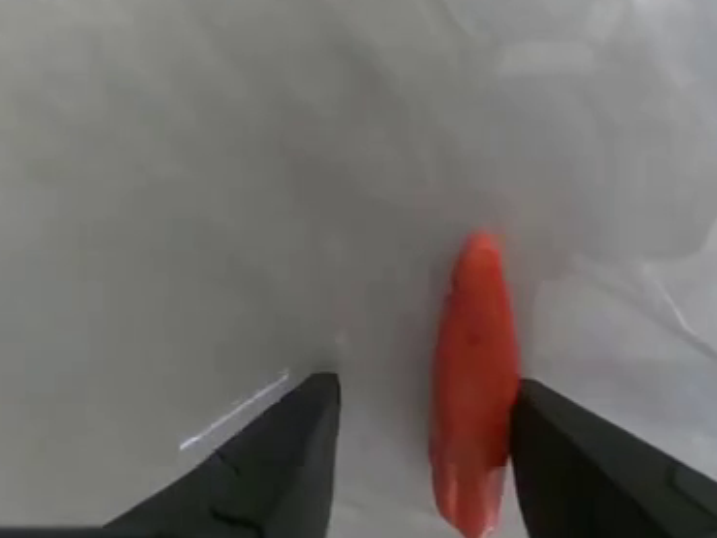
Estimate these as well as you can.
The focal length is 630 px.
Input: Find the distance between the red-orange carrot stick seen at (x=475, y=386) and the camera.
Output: Around 9.6 centimetres
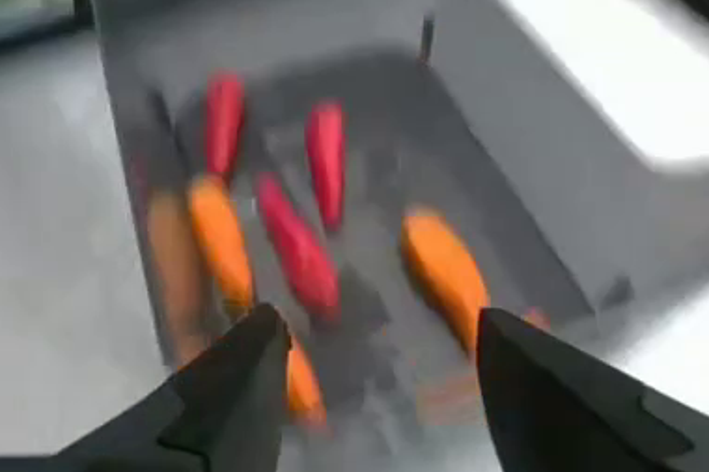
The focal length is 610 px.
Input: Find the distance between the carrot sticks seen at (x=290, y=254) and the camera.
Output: Around 21.7 centimetres
